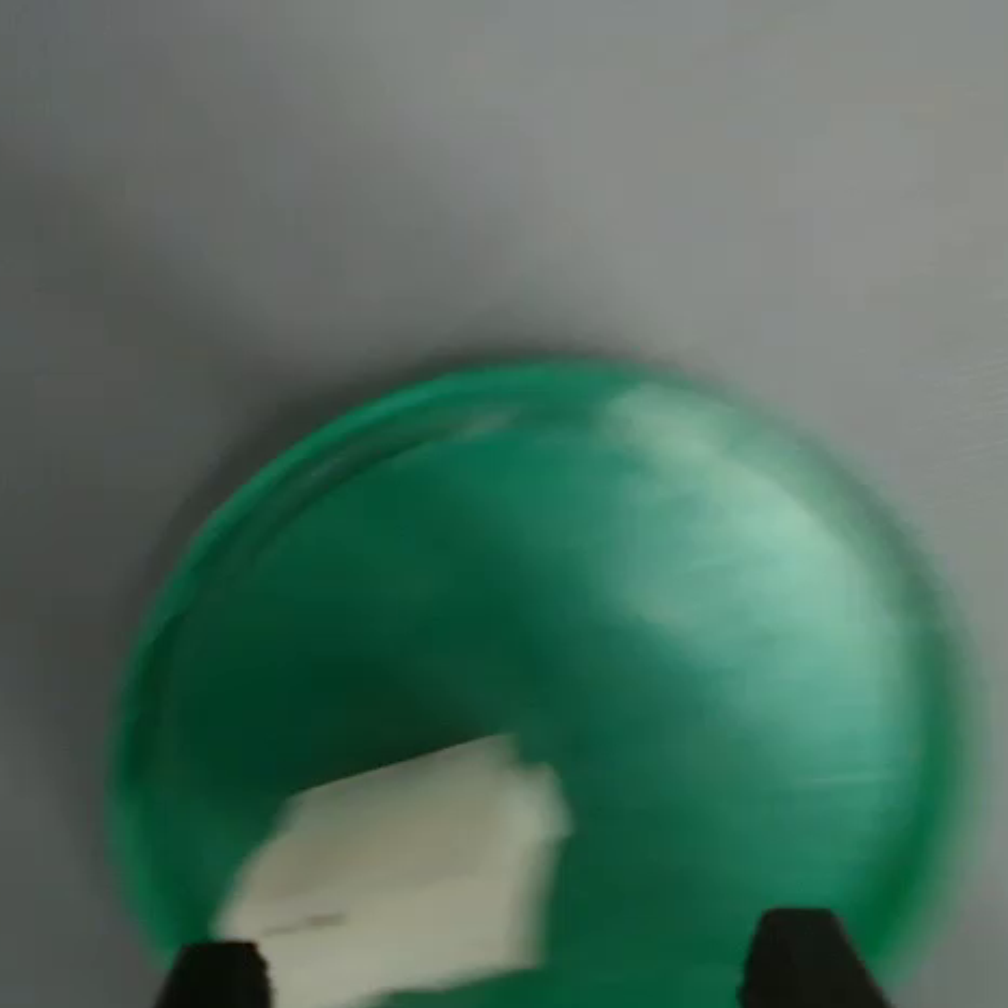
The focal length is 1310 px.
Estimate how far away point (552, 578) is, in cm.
13.9
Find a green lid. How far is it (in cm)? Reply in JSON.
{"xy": [591, 561], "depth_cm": 13.9}
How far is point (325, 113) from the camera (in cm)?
12.8
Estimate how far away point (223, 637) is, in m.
0.141
